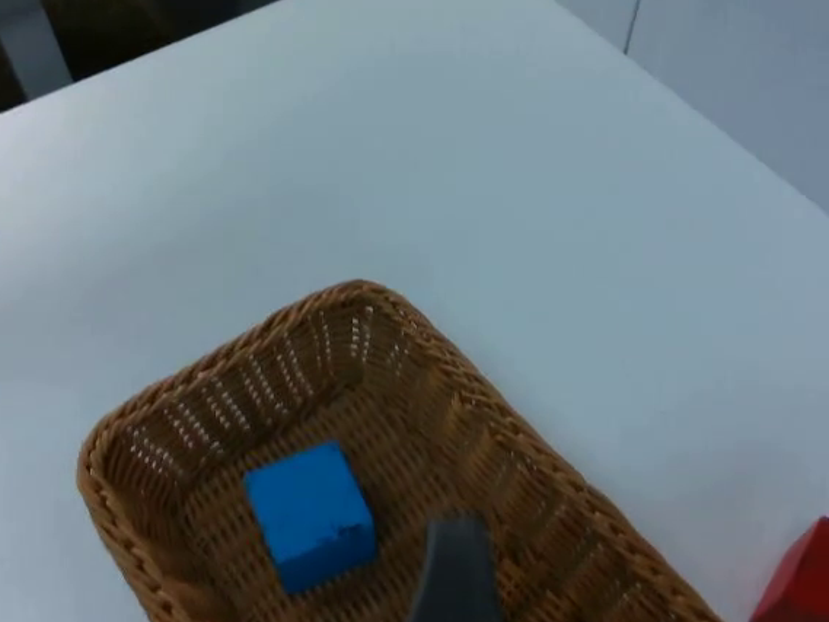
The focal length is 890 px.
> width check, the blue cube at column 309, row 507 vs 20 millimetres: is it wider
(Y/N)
Y
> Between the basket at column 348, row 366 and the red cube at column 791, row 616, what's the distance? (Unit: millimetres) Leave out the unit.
253
